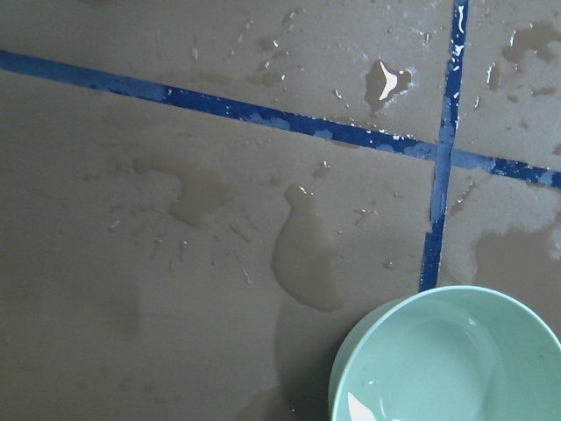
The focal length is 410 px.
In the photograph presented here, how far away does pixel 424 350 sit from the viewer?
21.7 cm

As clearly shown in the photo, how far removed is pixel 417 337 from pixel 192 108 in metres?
0.170

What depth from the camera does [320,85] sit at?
22.7 cm

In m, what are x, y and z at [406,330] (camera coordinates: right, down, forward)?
(0.066, 0.062, 0.215)

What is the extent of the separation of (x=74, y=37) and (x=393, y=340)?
0.747ft

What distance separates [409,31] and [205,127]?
132mm

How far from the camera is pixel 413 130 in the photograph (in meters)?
0.234

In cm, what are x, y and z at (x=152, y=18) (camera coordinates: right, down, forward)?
(-6.8, -10.3, 21.5)

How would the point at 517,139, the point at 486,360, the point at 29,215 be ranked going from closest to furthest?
the point at 29,215
the point at 486,360
the point at 517,139

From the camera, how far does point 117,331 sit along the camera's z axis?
7.89 inches

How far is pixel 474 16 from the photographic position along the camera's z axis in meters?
0.246

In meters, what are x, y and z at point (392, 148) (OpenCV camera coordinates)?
(0.063, -0.036, 0.231)

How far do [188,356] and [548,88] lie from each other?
26.2 cm

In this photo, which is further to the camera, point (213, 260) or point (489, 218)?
point (489, 218)

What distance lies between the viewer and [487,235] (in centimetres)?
23.6

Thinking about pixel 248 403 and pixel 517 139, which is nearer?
pixel 248 403

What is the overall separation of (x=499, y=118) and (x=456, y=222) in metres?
0.069

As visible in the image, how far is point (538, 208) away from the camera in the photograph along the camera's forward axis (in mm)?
242

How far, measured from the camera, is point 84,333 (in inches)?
7.80

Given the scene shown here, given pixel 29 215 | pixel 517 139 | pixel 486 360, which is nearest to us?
pixel 29 215

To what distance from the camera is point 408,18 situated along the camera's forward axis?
0.239m

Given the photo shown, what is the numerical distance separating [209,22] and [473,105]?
159 millimetres
